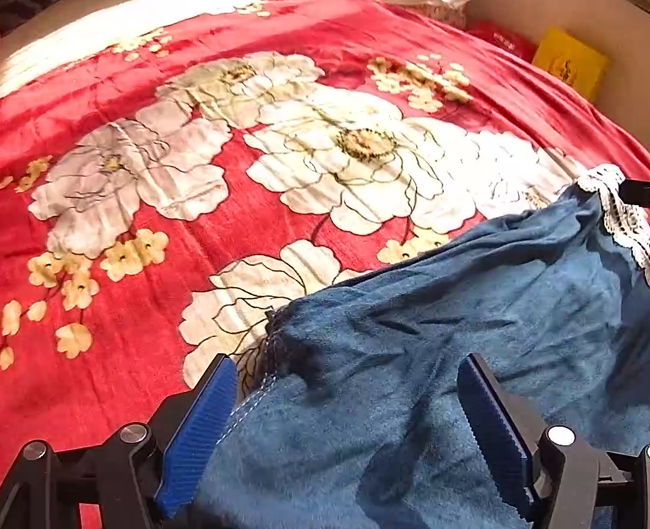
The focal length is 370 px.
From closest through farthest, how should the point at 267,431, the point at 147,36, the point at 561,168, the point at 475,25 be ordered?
the point at 267,431 → the point at 561,168 → the point at 147,36 → the point at 475,25

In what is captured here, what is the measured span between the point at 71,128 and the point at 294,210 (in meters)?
0.254

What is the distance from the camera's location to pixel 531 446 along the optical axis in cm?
6.5

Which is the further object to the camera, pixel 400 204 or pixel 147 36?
pixel 147 36

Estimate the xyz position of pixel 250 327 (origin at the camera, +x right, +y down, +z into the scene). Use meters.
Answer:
(-0.036, 0.030, 0.177)

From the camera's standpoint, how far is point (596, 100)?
1.126m

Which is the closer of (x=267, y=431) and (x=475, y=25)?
(x=267, y=431)

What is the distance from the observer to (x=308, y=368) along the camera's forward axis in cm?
14.6

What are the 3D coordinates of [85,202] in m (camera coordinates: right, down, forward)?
(-0.166, -0.043, 0.216)

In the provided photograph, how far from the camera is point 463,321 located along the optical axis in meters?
0.168

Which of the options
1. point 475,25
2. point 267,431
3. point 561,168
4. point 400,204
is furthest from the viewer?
point 475,25

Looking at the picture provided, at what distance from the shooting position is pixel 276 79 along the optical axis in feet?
1.030

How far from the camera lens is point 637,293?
18.6 cm

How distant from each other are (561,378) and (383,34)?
0.429 meters

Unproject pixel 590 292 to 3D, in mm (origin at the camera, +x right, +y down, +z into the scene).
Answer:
(161, 17, 184)

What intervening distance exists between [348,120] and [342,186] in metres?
0.079

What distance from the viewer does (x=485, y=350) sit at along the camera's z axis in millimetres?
163

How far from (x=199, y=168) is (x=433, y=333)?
181mm

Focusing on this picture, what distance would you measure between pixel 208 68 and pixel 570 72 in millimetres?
1372

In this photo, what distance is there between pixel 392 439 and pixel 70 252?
0.210m

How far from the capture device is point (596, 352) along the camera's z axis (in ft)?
0.543

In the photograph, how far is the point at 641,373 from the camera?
0.154 m

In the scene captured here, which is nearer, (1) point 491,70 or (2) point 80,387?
(2) point 80,387
